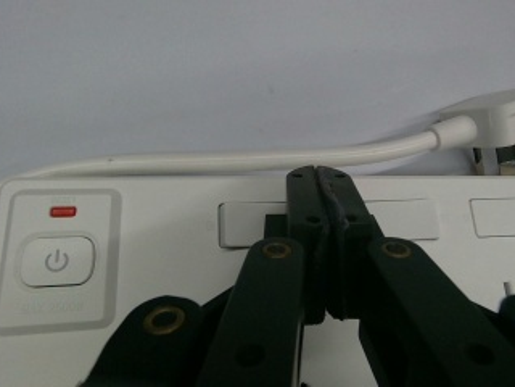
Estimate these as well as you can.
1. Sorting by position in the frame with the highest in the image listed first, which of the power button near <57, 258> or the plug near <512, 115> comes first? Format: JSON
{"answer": "the plug"}
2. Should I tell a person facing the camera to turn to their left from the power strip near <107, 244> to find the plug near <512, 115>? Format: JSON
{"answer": "yes"}
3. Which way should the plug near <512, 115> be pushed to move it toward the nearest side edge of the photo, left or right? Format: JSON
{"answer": "right"}
